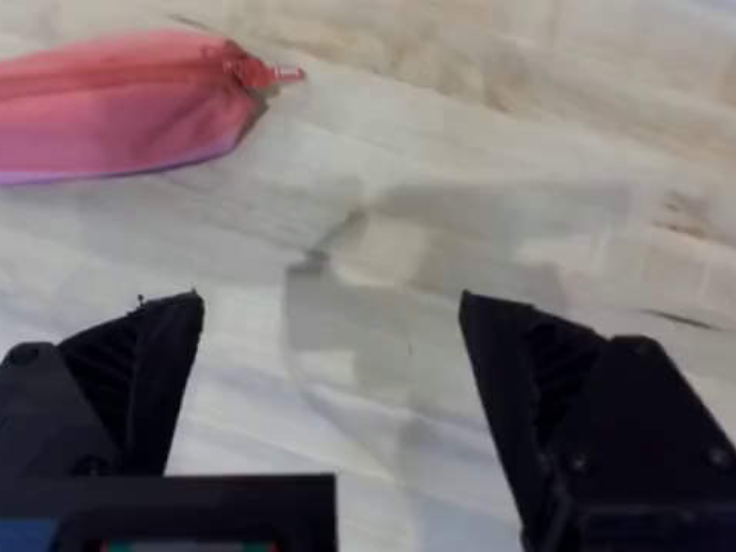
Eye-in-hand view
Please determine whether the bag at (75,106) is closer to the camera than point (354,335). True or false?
true
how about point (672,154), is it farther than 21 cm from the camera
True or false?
true
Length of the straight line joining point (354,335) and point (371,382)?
Around 3.7 cm, point to point.
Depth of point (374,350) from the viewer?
Roughly 41.0 cm.
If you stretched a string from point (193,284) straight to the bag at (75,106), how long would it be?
I'd say 14.5 cm.
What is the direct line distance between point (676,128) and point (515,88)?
That's roughly 11.2 cm.
